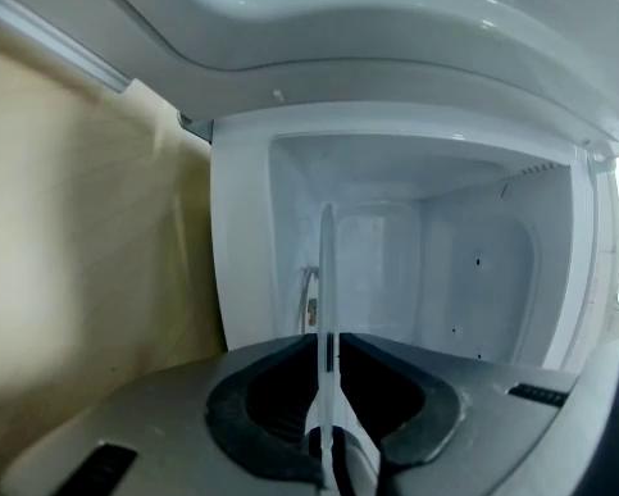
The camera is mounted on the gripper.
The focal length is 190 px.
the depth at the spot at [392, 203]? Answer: 31.7 centimetres
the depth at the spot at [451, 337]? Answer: 23.0 centimetres
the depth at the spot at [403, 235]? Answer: 33.1 centimetres
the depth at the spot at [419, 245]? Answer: 32.9 centimetres
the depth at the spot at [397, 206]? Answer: 32.1 centimetres
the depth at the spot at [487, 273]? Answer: 16.9 centimetres
